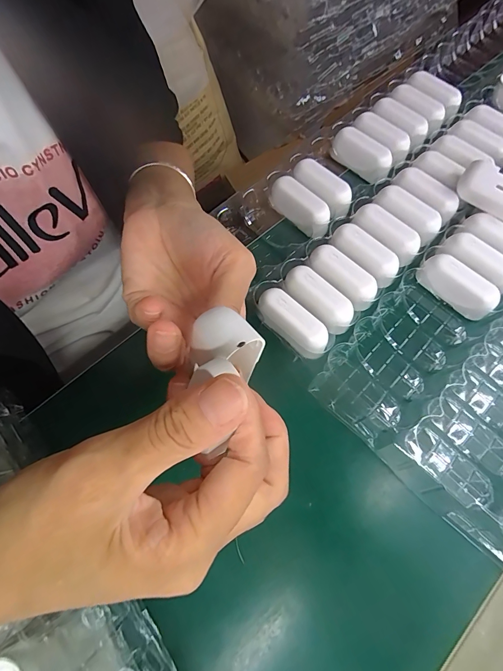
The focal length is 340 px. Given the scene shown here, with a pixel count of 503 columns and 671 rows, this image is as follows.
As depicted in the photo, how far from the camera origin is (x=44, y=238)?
0.235 metres

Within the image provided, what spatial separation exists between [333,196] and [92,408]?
27.4 centimetres

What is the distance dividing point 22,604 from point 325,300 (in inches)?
9.03

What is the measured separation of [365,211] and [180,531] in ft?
0.920

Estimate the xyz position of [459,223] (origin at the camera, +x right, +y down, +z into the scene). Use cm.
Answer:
(18.4, -9.9, 29.7)

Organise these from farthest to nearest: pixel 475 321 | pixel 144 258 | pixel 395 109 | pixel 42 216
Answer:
pixel 395 109 > pixel 475 321 > pixel 42 216 > pixel 144 258

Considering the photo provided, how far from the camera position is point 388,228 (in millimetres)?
289

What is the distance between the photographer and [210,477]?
130 mm

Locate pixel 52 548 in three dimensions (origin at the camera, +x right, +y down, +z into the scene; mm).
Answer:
(-62, 66, 104)

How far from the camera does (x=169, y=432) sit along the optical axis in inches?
4.29

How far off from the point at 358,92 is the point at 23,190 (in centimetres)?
94.1

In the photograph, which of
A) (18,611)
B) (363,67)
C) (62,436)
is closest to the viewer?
(18,611)

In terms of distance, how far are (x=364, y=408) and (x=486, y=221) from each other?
0.198 metres

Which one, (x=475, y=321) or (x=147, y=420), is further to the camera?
(x=475, y=321)

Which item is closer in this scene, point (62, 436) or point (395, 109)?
point (62, 436)

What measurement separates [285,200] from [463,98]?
236 millimetres

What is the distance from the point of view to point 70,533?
10.4 cm

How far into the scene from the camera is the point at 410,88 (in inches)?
13.86

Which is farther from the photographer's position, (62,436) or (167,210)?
(62,436)

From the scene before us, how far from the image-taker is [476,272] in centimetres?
27.1

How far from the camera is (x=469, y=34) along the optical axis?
0.413 meters

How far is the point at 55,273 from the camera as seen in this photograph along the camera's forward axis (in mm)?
257

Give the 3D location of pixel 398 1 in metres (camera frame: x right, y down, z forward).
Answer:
(0.326, -0.741, 0.746)
